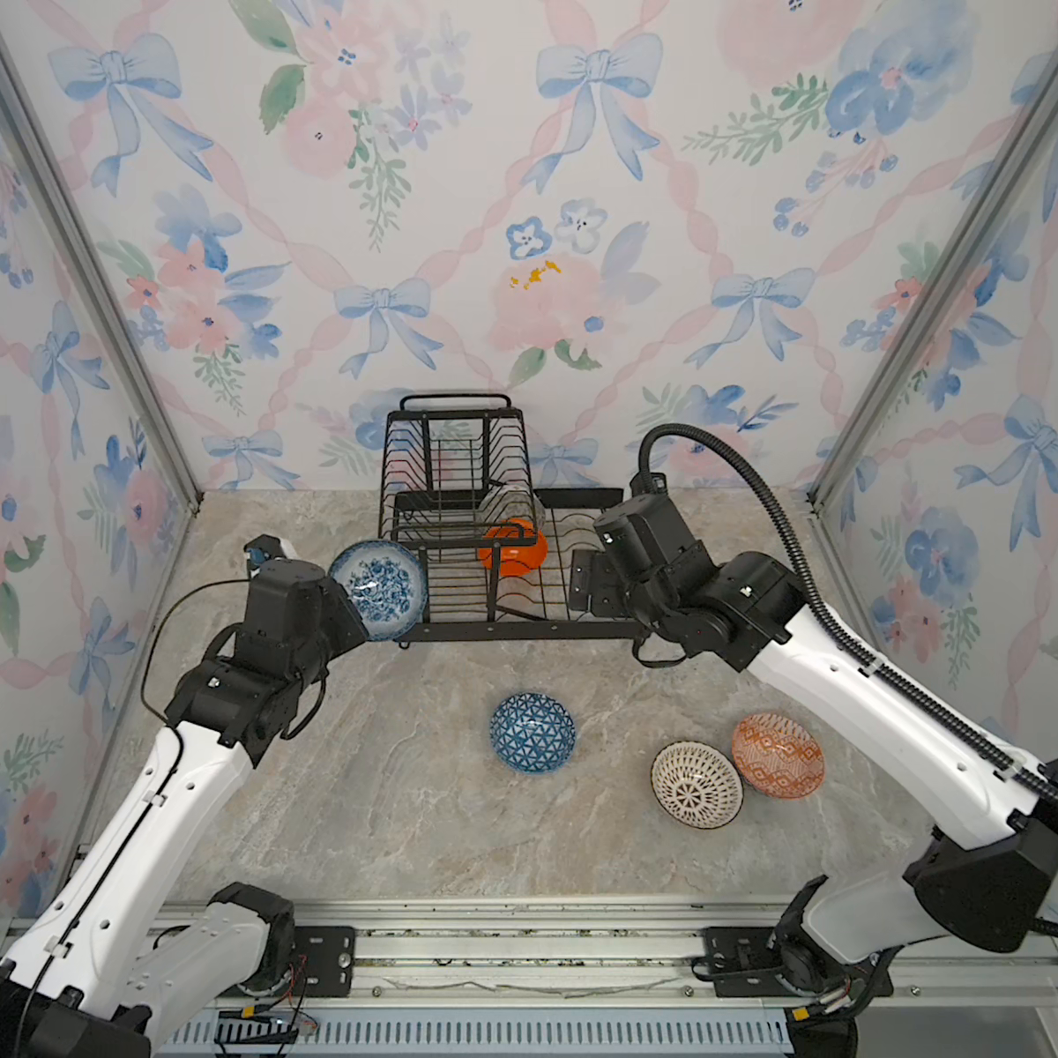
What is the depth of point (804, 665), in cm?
46.5
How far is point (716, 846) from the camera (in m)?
0.84
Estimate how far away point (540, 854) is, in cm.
83.5
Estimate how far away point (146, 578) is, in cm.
111.1
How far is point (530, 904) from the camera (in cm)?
82.0
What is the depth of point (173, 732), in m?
0.49
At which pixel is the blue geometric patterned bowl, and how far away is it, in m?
(534, 733), 0.922 m
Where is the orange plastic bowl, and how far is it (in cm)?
(516, 561), 109.0 cm
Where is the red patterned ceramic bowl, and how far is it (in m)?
(775, 756), 0.902 m
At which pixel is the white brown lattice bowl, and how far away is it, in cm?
(699, 786), 87.2 cm
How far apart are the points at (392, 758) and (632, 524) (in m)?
0.54
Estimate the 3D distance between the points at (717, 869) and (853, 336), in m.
0.80
